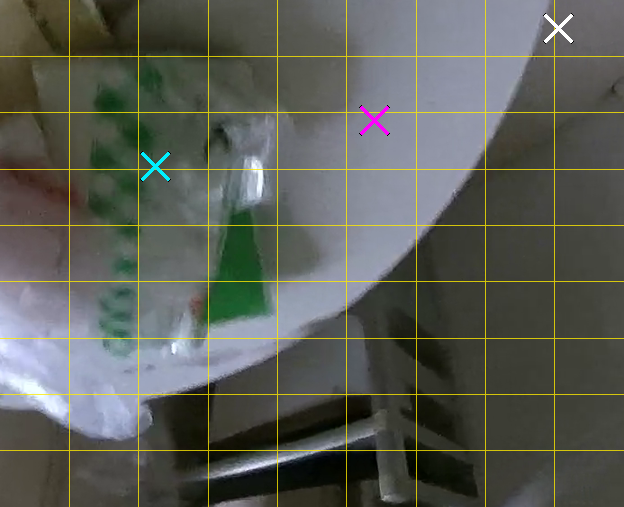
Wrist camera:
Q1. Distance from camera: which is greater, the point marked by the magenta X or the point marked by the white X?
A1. the point marked by the white X

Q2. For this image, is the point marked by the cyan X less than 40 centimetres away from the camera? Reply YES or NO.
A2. YES

